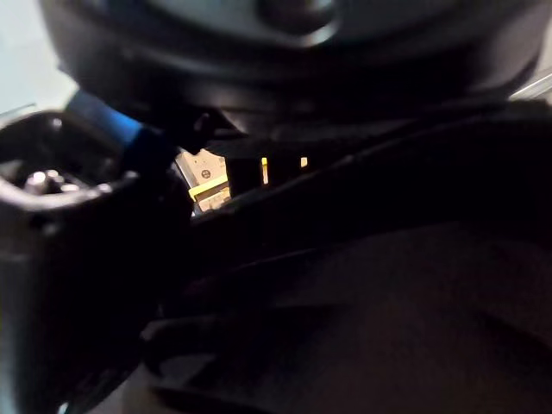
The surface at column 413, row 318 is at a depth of 7.0 centimetres.
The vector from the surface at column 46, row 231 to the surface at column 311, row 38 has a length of 5.4 centimetres.
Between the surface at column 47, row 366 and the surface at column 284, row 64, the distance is 7.3 centimetres.
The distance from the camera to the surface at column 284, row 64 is 4.7 centimetres.
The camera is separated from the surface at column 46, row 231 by 4.1 centimetres.
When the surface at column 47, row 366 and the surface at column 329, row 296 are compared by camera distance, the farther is the surface at column 329, row 296.
